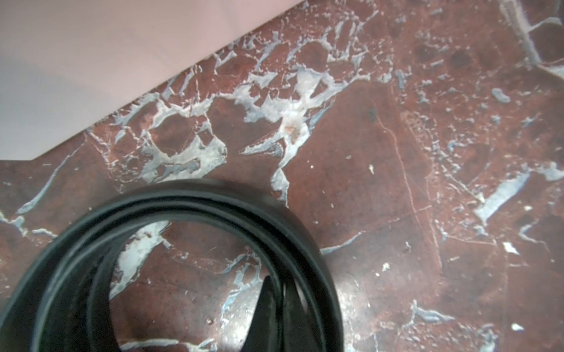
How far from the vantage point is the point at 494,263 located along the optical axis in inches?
4.19

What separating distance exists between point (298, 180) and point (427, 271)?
0.08 m

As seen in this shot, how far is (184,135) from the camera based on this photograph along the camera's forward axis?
0.11 metres

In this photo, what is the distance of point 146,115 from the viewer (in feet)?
0.37

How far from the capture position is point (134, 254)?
11.6 centimetres

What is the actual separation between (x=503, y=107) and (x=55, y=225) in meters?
0.26

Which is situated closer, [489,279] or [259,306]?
[259,306]

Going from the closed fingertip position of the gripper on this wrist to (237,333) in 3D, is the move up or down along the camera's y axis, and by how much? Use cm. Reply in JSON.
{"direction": "down", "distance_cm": 3.5}

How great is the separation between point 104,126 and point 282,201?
111mm

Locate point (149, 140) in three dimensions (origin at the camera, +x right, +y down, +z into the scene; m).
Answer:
(-0.074, -0.018, 0.114)

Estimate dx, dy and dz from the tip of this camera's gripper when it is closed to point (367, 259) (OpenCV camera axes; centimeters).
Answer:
(4.9, -0.6, 1.4)

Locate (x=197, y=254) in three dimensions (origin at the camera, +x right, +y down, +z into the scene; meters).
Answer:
(-0.046, 0.044, 0.114)

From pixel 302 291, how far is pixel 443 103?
0.378 feet

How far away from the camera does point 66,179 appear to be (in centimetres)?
11.7

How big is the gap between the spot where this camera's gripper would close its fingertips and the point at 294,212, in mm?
35

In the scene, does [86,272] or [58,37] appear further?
[86,272]

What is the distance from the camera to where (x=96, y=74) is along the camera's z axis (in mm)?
86

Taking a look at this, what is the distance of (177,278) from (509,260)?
7.22 inches

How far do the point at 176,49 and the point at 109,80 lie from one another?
0.03 metres

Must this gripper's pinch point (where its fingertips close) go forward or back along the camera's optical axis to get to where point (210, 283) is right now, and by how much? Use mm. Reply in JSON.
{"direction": "forward", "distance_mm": 19}

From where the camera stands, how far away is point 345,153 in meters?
0.11

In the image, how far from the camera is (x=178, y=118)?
0.11 meters

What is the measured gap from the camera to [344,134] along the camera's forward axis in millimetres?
109

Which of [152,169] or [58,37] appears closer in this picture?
[58,37]

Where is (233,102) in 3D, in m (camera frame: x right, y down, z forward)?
(-0.025, -0.037, 0.111)
